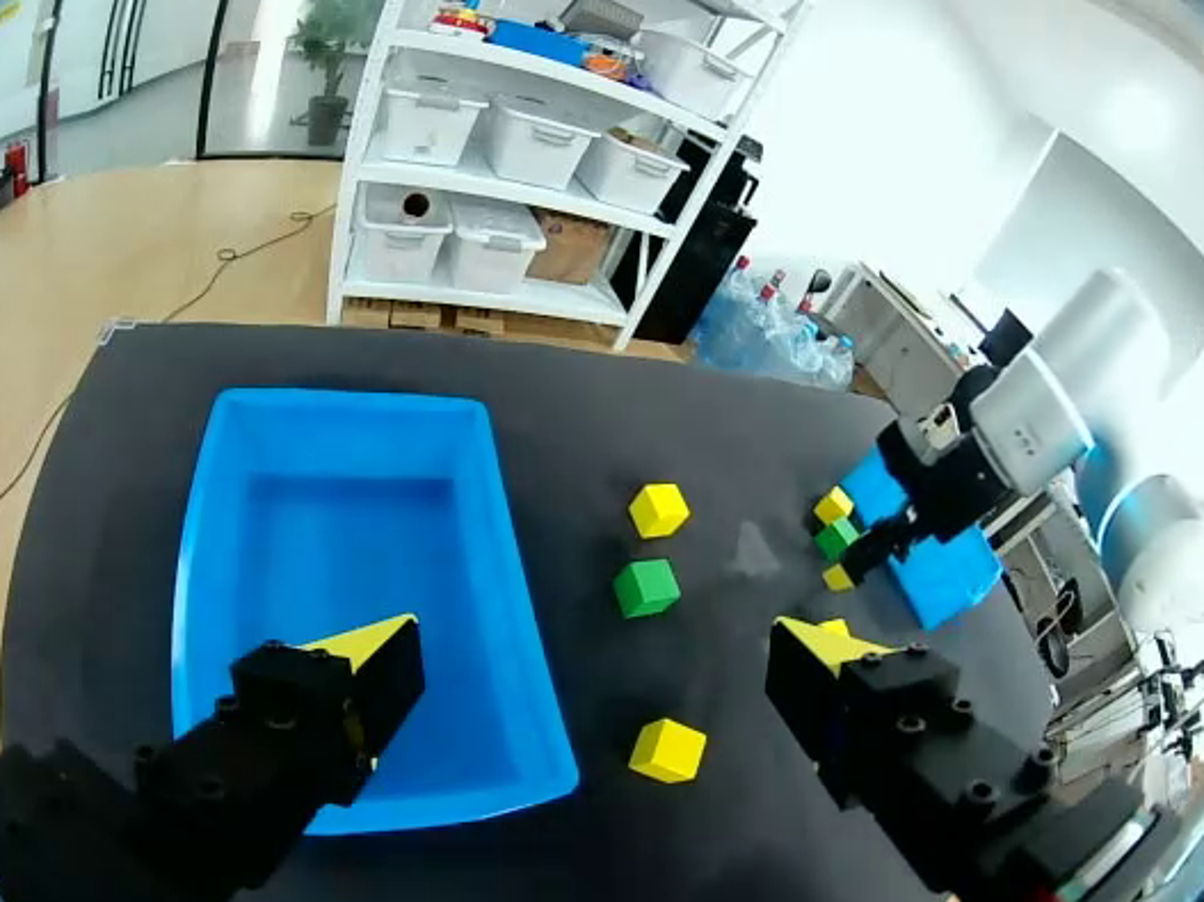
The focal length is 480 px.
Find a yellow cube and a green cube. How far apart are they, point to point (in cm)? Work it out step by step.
Yellow cube: at (670, 747), depth ~ 23.1 cm
Green cube: at (645, 588), depth ~ 30.2 cm
Gap in the image plane ~ 7.9 cm
Depth gap = 30.2 - 23.1 = 7.1 cm
Distance = sqrt(gap in the image plane**2 + depth gap**2) = sqrt(7.9**2 + 7.1**2) = 10.6 cm
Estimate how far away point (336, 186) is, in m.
1.99
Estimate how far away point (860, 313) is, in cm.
276.9
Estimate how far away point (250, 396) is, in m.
0.23
